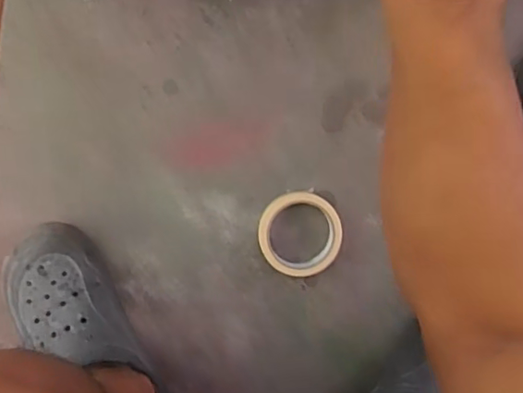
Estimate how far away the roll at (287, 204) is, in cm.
65.3
